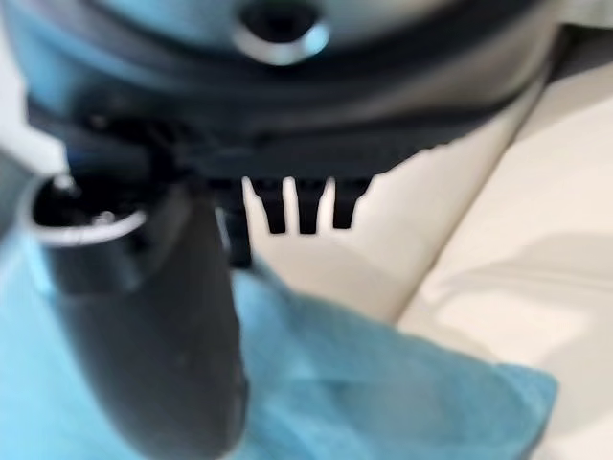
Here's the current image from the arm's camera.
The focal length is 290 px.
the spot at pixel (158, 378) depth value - 0.06 m
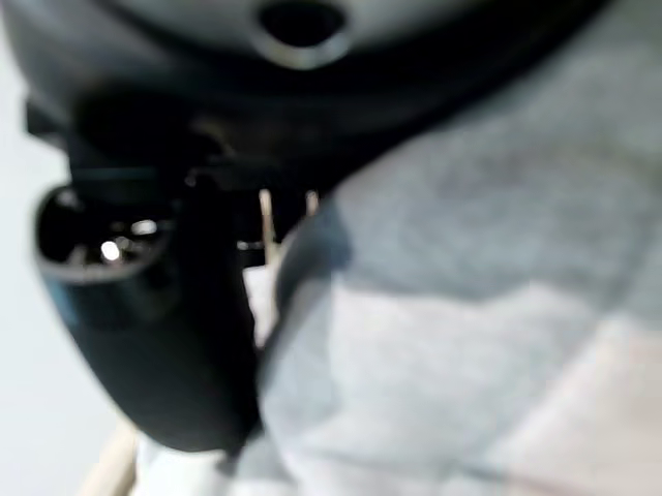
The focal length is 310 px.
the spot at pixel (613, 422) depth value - 0.05 m
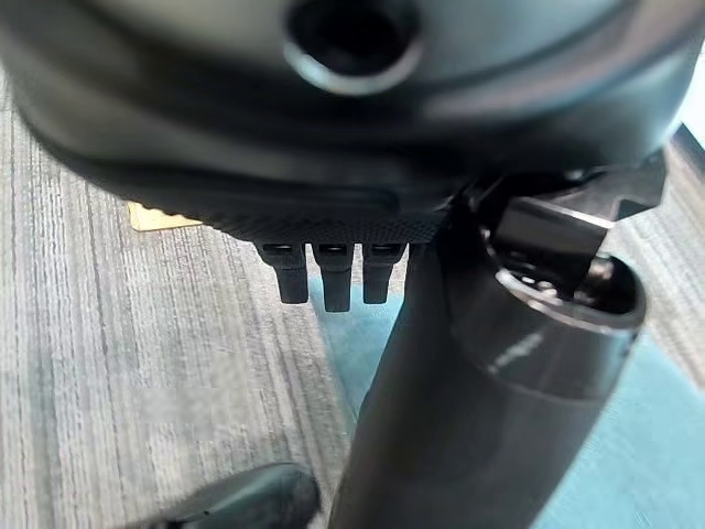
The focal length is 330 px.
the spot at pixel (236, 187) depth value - 0.06 m
